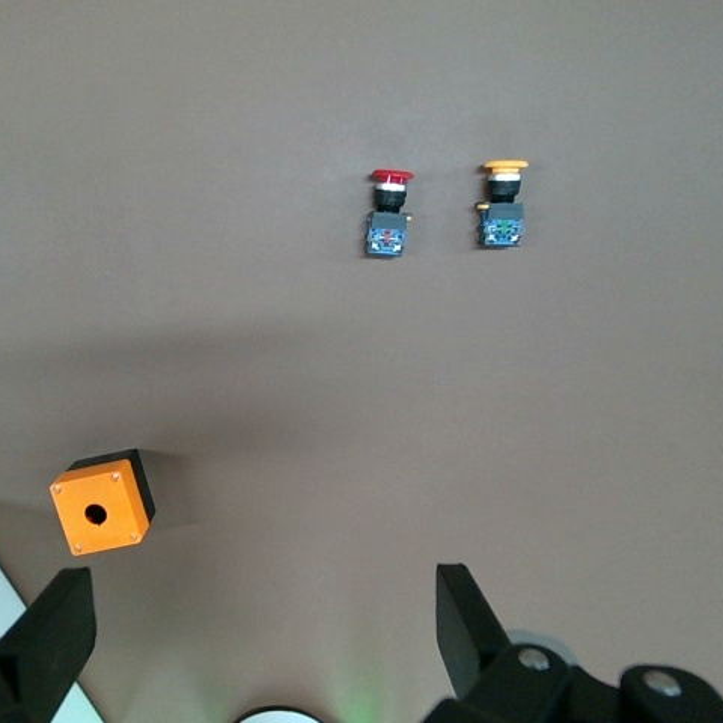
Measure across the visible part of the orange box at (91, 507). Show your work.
Physical size ≈ 8.8 cm
Edge pixels: (59, 517), (148, 490)
Size in the image = √((148 - 59)² + (517 - 490)²) = 93 px
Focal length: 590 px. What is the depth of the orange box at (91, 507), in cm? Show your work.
Distance = focal length · physical size / size in the image = 590 · 8.8 / 93 = 55.8 cm
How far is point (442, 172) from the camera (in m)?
0.552
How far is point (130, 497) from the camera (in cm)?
56.0
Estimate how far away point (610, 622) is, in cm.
65.6
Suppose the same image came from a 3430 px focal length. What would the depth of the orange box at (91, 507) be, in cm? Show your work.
Distance = focal length · physical size / size in the image = 3430 · 8.8 / 93 = 324.6 cm
